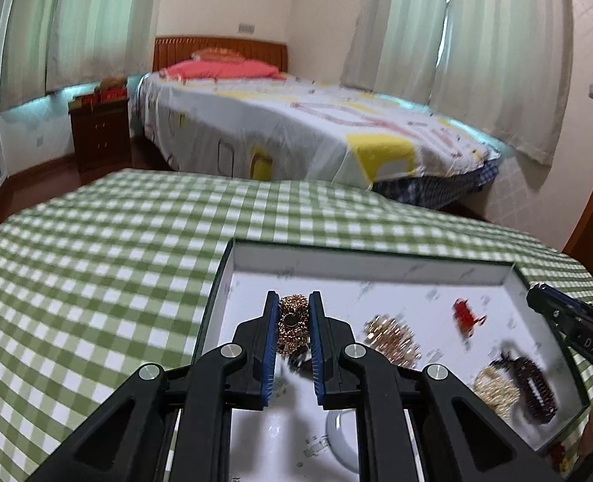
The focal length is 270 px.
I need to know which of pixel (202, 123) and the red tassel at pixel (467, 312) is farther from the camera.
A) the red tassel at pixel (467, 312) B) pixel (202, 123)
B

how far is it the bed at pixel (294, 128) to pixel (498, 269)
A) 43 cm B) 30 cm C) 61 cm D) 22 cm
A

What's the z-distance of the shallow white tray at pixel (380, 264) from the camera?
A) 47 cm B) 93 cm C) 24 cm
C

